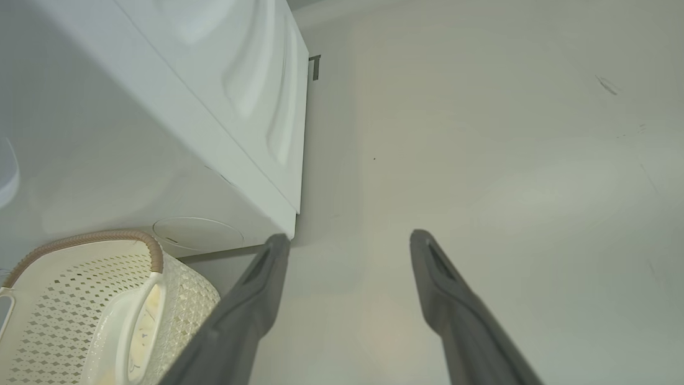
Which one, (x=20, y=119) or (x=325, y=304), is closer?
(x=20, y=119)

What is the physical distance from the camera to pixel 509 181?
1.298 feet

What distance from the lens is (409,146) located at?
46.9 cm

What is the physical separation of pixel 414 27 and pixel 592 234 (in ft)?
1.576

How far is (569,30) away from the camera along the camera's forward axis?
1.590ft

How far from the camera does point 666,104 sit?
1.231ft

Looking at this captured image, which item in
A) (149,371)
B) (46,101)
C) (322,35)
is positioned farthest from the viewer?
(322,35)

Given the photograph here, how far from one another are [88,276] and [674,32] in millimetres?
944

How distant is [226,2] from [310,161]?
247 mm

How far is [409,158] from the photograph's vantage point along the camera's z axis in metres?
0.459

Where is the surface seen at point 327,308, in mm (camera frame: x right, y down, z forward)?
(-19, 150, 390)

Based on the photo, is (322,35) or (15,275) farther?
(322,35)

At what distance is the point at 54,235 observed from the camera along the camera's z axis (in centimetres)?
37.5

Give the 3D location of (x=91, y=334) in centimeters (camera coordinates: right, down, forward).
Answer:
(-37.8, 21.4, 44.7)

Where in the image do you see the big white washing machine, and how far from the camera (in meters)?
(138,102), 0.224 meters

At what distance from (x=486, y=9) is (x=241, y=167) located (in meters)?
0.546

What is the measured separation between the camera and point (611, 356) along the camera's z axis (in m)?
0.271

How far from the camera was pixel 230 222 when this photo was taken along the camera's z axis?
36.8cm
